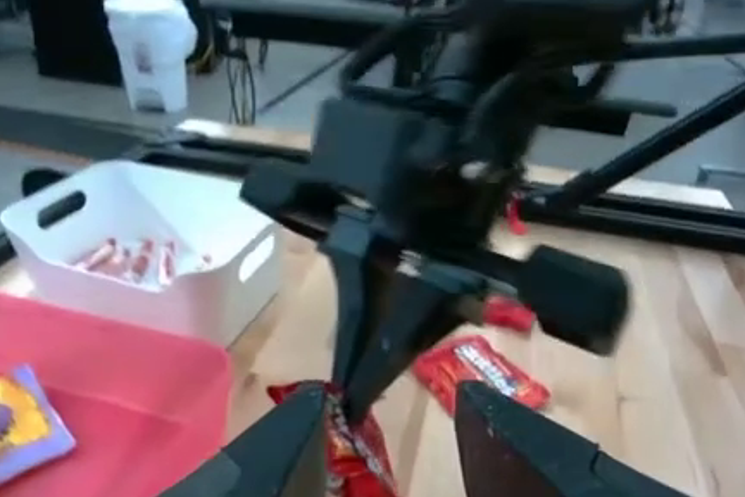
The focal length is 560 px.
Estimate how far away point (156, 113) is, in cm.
361.3
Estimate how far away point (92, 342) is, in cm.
35.7
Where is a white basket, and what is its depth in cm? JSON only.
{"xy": [128, 199], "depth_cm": 52.4}
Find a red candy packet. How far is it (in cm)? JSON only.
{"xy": [359, 463], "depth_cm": 23.1}
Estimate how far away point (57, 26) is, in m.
3.814
